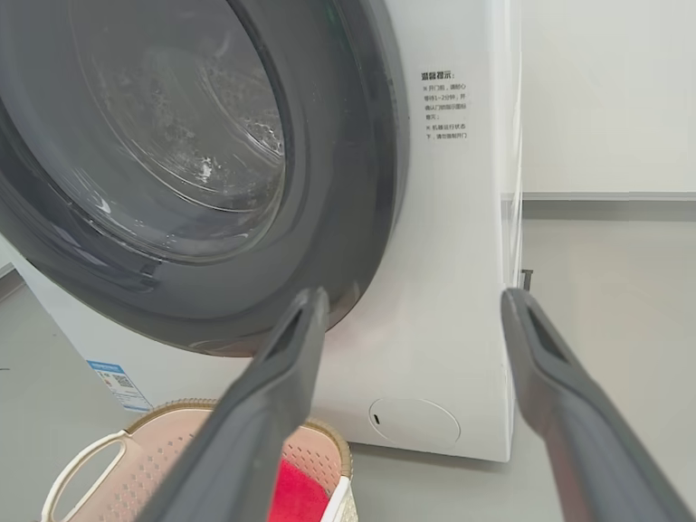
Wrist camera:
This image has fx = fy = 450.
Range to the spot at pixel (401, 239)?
0.378 meters
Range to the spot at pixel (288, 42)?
0.292 meters
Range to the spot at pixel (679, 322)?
0.664 meters
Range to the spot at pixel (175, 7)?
0.367 meters
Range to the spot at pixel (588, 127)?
0.854 meters
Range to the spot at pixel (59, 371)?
0.927 meters
